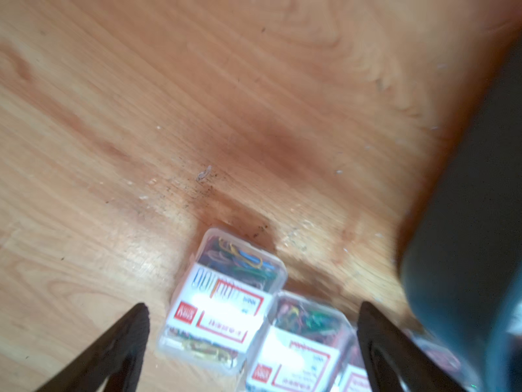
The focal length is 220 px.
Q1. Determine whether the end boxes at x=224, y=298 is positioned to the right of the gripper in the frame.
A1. no

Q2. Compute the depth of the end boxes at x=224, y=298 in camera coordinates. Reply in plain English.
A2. The estimated depth of the end boxes at x=224, y=298 from the camera is 0.118m.

